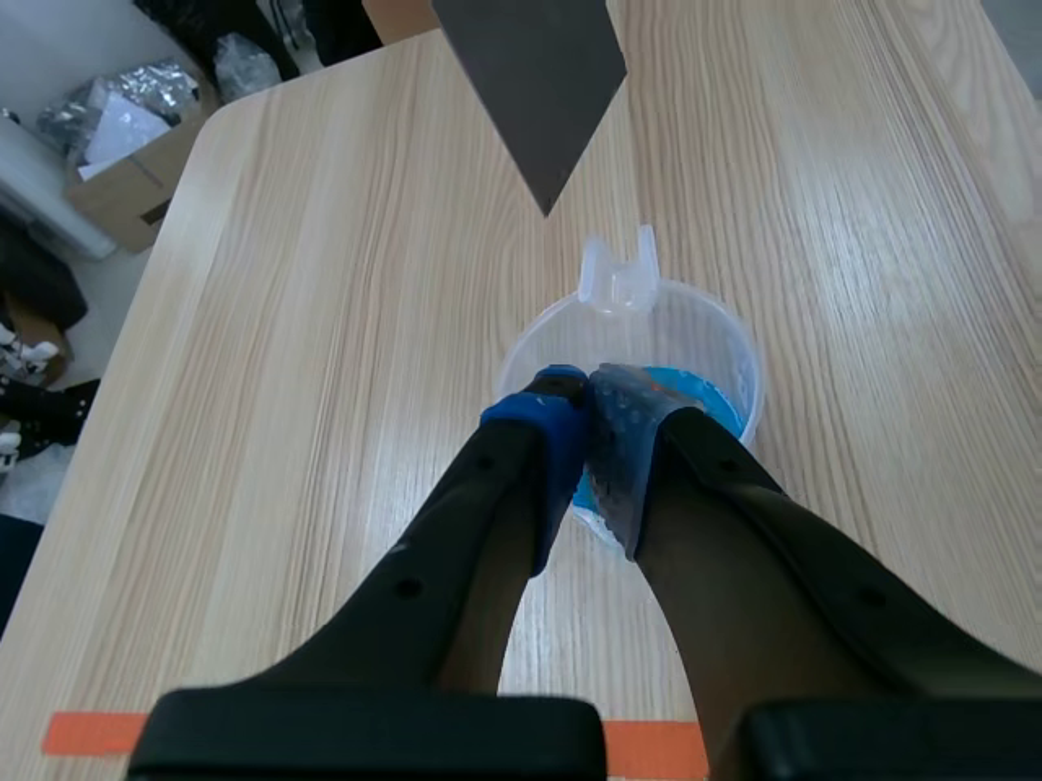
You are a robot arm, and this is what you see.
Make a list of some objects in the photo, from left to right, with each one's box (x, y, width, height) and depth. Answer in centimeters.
1. clear plastic bag: [0, 444, 75, 80], 161.6 cm
2. clear plastic bag: [36, 59, 163, 99], 193.5 cm
3. cardboard box: [65, 75, 155, 177], 189.9 cm
4. clear plastic bag: [215, 33, 67, 70], 199.0 cm
5. clear plastic cup: [498, 226, 267, 221], 25.0 cm

